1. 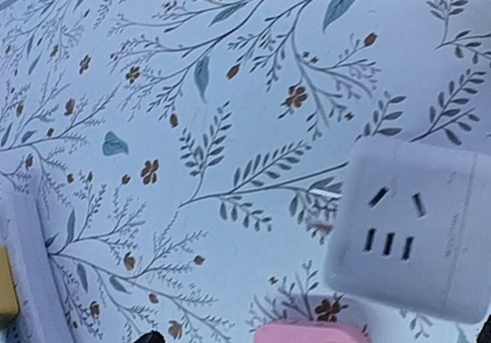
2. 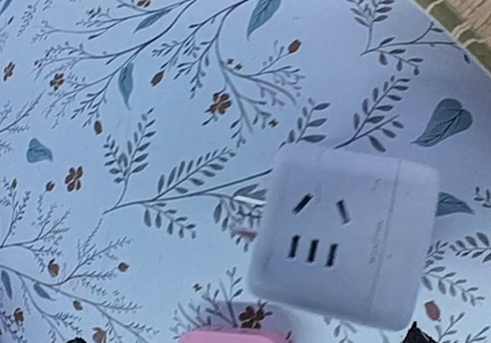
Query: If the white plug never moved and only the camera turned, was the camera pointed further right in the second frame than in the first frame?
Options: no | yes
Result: yes
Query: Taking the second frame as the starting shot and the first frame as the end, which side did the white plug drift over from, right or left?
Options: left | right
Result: left
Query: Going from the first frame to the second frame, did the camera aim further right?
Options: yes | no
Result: yes
